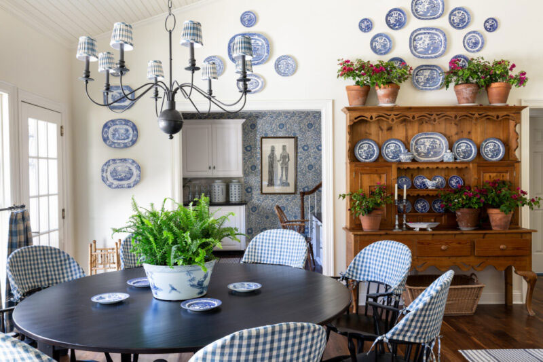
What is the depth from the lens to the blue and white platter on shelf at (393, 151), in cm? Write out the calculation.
Opposite edges: (380, 149), (406, 149)
True size parallel to the image plane ≈ 24.0 cm
Size in the image = 406 - 380 = 26 px
Focal length ≈ 450 px
Depth = focal length · true size / size in the image = 450 · 24.0 / 26 = 415.4 cm
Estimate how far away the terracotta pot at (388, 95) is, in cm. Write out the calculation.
Opposite edges: (375, 88), (399, 88)
True size parallel to the image plane ≈ 22.8 cm
Size in the image = 399 - 375 = 24 px
Depth = focal length · true size / size in the image = 450 · 22.8 / 24 = 427.5 cm
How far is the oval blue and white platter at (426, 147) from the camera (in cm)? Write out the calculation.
Opposite edges: (409, 147), (448, 147)
True size parallel to the image plane ≈ 37.5 cm
Size in the image = 448 - 409 = 39 px
Depth = focal length · true size / size in the image = 450 · 37.5 / 39 = 432.7 cm
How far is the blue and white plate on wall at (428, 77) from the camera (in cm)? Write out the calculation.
Opposite edges: (411, 77), (444, 77)
True size parallel to the image plane ≈ 31.4 cm
Size in the image = 444 - 411 = 33 px
Depth = focal length · true size / size in the image = 450 · 31.4 / 33 = 428.2 cm
